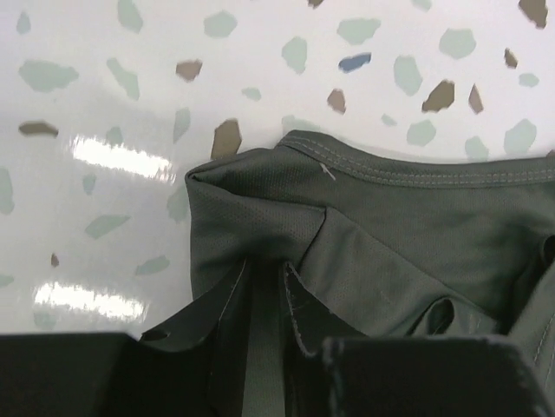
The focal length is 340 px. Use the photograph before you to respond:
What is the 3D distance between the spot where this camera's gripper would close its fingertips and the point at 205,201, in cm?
3.8

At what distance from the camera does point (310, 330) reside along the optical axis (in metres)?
0.075

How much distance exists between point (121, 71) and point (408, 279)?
0.161 m

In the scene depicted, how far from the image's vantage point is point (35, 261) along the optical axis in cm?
13.8

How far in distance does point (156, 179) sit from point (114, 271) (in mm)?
43

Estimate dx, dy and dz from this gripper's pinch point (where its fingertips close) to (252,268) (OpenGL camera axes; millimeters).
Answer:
(-5, -1, -4)

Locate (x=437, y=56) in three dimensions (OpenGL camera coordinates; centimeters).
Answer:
(7.4, 7.4, -16.1)

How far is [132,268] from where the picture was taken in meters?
0.144

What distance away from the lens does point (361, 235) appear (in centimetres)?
16.2

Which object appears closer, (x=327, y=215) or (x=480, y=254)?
(x=327, y=215)

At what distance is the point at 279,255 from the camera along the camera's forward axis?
15.2 centimetres

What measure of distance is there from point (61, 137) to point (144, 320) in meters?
0.084

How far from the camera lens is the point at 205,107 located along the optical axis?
0.476 ft

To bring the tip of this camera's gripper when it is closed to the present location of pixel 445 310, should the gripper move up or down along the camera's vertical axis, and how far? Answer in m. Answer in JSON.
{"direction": "down", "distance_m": 0.027}

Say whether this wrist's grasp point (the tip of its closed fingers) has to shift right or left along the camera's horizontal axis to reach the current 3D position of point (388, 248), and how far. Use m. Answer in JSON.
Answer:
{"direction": "right", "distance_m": 0.060}

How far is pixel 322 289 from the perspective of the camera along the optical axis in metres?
0.157

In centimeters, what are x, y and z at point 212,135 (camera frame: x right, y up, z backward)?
(-3.1, 3.3, -14.6)

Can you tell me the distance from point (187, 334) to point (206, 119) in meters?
0.099

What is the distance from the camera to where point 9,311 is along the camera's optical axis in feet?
0.451

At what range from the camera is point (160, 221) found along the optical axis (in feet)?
0.476

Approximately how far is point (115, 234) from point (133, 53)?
7.6 centimetres

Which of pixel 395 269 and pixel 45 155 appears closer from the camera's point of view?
pixel 45 155

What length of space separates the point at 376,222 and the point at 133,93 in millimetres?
123

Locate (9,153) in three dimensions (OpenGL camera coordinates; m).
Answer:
(-0.109, 0.023, -0.133)

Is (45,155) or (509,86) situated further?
(509,86)
